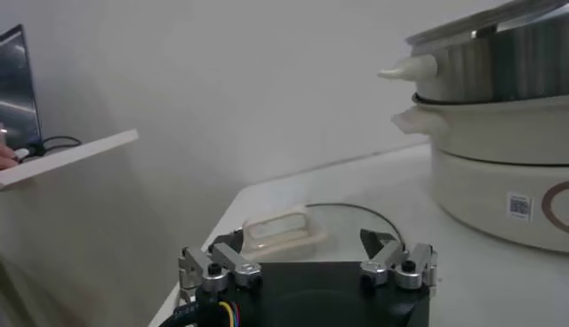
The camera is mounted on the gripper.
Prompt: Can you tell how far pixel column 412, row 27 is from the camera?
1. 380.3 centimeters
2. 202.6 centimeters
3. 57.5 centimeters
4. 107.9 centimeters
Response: 3

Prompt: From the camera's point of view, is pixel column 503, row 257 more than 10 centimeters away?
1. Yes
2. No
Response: 1

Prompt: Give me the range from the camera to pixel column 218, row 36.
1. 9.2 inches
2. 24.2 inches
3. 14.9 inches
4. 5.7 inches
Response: 2

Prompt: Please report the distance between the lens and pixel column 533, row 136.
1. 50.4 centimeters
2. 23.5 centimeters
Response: 2

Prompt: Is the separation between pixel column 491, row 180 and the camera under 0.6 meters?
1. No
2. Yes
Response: 2

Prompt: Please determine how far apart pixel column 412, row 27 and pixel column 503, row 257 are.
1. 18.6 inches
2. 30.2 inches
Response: 1

